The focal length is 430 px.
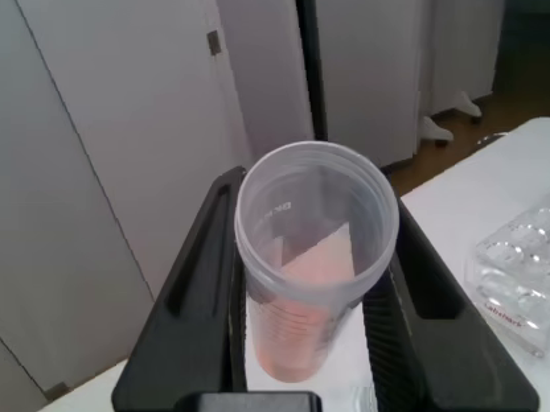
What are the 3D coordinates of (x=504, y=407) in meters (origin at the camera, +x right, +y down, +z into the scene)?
(0.034, 0.030, 0.065)

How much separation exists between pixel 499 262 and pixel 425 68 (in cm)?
163.6

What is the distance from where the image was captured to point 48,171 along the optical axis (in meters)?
0.983

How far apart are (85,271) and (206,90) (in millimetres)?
618

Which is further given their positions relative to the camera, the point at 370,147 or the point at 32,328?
the point at 370,147

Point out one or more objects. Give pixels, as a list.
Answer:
- tube (312, 262)

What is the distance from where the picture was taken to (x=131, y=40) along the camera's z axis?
0.849 m

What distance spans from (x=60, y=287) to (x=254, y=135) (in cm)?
66.7

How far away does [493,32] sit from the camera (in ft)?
6.758

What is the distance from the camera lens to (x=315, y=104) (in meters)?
1.653

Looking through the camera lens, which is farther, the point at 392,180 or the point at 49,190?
the point at 392,180

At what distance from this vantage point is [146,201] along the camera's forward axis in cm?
110.0

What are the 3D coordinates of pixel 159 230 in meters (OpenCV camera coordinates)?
(-0.316, 0.067, 1.155)

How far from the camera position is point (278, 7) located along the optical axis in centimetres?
98.2

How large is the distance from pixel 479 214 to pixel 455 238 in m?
0.056

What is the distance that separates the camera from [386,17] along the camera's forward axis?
1.529 metres

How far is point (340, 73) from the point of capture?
1.559 m

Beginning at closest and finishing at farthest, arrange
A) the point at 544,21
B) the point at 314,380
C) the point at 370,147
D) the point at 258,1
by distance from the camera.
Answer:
1. the point at 314,380
2. the point at 258,1
3. the point at 370,147
4. the point at 544,21
